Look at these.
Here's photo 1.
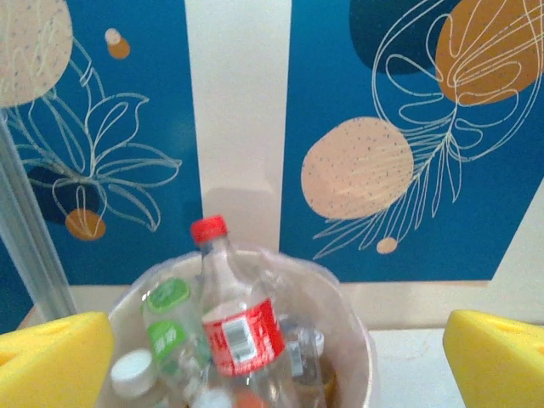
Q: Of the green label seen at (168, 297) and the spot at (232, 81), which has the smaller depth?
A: the green label seen at (168, 297)
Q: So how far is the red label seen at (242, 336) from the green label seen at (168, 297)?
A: about 10.0 cm
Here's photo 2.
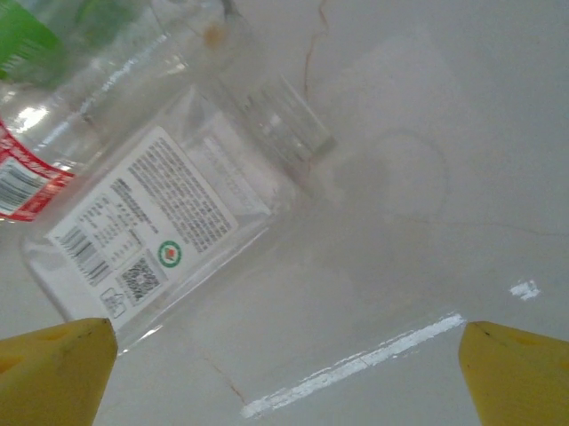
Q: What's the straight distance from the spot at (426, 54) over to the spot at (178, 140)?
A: about 13.0 cm
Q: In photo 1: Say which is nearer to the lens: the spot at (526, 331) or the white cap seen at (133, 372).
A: the spot at (526, 331)
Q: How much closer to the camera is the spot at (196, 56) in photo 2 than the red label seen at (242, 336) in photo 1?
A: 10.0 cm
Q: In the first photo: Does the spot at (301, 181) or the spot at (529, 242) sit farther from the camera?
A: the spot at (529, 242)
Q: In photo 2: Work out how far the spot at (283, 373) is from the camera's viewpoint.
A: about 21.1 cm
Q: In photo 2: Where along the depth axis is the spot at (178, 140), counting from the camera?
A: about 15.6 cm
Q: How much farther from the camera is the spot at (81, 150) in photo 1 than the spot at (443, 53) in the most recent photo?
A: 29.0 cm
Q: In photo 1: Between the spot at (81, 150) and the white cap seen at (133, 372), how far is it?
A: about 31.4 cm
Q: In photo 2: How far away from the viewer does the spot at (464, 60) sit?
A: about 17.3 cm
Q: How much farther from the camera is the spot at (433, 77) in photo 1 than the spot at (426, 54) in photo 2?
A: 26.3 cm
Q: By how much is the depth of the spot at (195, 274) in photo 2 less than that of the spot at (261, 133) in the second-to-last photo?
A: 30.5 cm
